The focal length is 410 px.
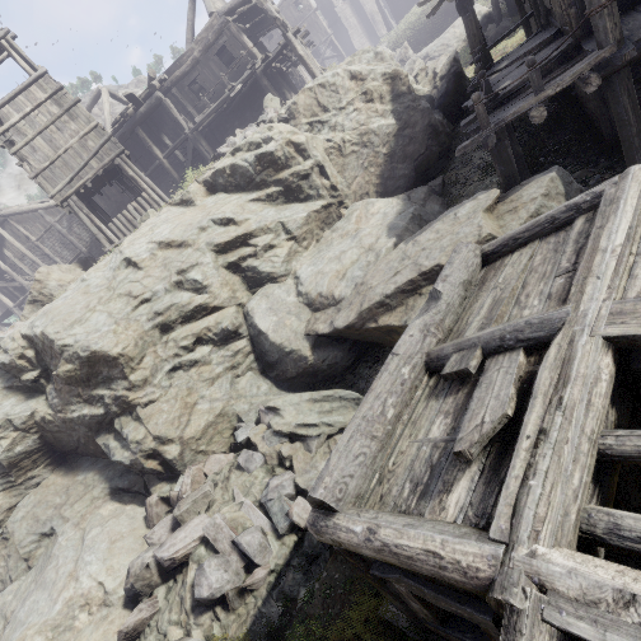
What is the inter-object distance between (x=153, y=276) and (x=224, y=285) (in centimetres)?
209

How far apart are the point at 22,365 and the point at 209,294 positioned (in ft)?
19.2

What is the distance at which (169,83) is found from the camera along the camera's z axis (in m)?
24.5

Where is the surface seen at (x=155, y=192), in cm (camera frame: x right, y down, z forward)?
(-750, -572, 1905)

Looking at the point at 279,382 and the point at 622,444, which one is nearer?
the point at 622,444

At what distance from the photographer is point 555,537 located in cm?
235

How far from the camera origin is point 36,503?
12.3 metres

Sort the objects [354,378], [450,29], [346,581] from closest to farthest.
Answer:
[346,581] < [354,378] < [450,29]

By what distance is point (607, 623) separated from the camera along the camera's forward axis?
6.32ft

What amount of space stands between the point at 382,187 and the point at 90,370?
40.3 feet

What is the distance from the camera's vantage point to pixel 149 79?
24.2m

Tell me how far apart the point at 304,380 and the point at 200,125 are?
708 inches

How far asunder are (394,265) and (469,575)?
7966 millimetres

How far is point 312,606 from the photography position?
6.65m

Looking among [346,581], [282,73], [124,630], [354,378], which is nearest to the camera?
[346,581]

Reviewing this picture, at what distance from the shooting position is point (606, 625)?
75.9 inches

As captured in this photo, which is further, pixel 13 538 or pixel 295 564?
pixel 13 538

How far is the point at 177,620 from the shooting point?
25.0ft

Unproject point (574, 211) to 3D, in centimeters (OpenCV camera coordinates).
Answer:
(309, -130, 512)

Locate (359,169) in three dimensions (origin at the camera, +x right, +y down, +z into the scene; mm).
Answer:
(1487, -5719, 16266)

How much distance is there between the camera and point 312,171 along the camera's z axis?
14.5m

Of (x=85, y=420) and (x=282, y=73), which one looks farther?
(x=282, y=73)

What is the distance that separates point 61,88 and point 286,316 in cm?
1446
